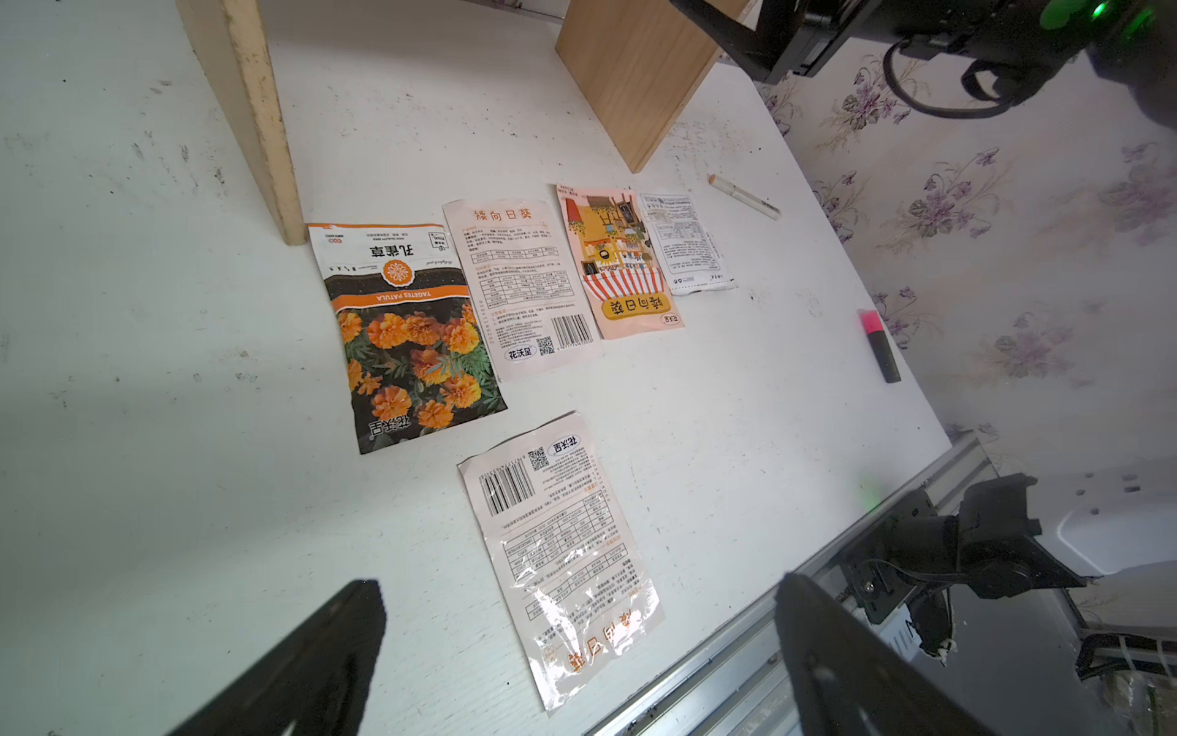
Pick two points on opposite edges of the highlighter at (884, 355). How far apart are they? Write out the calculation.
Real span ≈ 11.0 cm
Edges: (867, 310), (895, 382)
Span in pixels = √((895 - 867)² + (382 - 310)²) = 77 px
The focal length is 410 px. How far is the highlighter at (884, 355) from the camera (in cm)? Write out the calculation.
Distance = focal length · real span / span in pixels = 410 · 11.0 / 77 = 58.6 cm
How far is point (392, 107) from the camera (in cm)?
40.3
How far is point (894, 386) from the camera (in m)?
0.61
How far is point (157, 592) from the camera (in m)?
0.23
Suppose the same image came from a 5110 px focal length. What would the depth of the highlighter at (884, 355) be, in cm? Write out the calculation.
Distance = focal length · real span / span in pixels = 5110 · 11.0 / 77 = 730.0 cm
